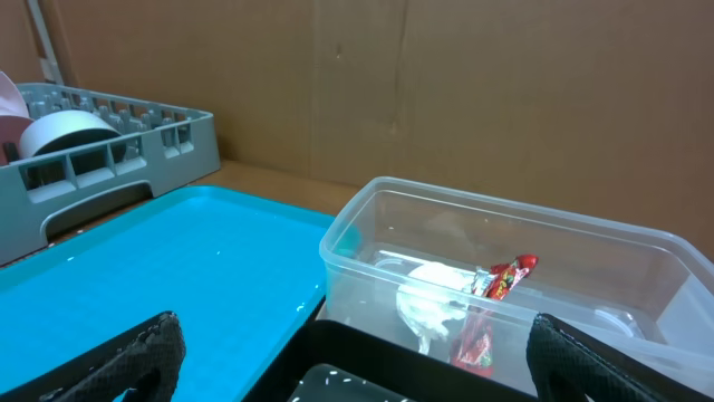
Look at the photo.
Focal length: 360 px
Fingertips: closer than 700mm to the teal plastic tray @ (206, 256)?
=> yes
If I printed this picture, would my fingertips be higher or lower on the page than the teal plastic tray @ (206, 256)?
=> lower
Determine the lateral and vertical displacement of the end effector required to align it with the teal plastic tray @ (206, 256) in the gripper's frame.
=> 178mm to the left, 170mm down
